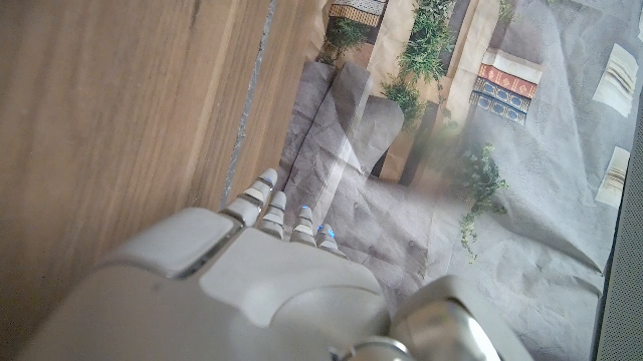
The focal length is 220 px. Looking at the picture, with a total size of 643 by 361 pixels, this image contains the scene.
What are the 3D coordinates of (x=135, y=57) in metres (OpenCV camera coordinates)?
(-0.097, -0.062, 0.114)

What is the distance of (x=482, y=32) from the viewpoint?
532 millimetres

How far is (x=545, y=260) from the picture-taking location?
54.2 cm

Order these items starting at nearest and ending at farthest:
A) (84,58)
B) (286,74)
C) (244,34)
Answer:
(84,58) → (244,34) → (286,74)

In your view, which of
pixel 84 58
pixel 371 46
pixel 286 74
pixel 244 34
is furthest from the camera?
pixel 371 46

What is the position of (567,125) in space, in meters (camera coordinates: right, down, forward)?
(0.574, -0.138, 0.534)

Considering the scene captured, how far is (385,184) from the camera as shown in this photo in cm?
55.0

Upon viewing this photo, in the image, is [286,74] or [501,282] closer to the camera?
[286,74]

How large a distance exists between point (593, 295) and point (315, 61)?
32.80 inches

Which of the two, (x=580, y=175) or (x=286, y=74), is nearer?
(x=286, y=74)

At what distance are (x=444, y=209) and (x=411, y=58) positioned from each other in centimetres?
34.0

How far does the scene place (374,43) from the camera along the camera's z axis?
0.521 meters

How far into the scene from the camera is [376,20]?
1.726ft

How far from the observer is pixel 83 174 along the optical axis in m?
0.103

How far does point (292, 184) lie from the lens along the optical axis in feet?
1.719

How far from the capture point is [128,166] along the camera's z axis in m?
0.126

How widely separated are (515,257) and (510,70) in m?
0.412

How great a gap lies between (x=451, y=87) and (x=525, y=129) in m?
0.199

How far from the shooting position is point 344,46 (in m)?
0.523

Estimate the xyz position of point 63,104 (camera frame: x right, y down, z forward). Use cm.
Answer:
(-10.4, -3.1, 9.0)

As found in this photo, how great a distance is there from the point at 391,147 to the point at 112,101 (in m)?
0.500

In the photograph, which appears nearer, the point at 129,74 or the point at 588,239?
the point at 129,74

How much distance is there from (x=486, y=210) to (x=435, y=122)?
9.13 inches
